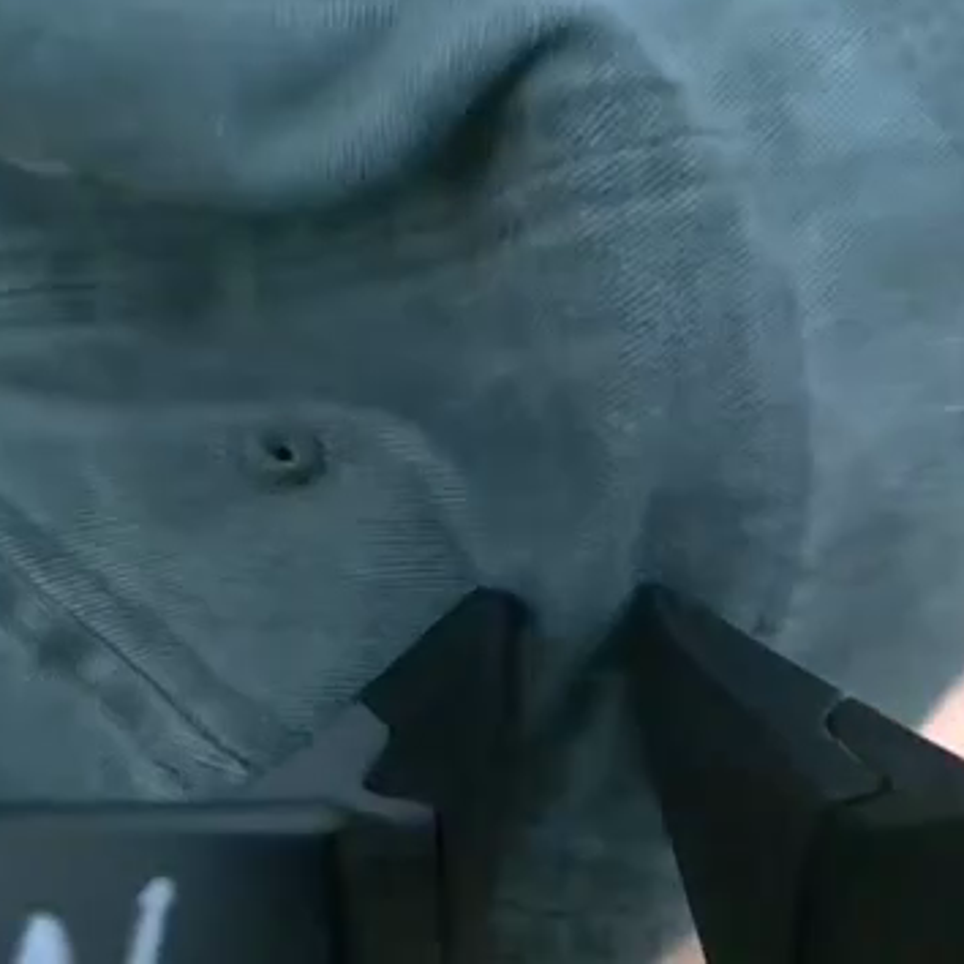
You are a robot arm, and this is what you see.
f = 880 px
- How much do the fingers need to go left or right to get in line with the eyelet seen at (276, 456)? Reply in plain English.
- The horizontal offset in the image from the tool tip to the eyelet seen at (276, 456) is 37 mm left.
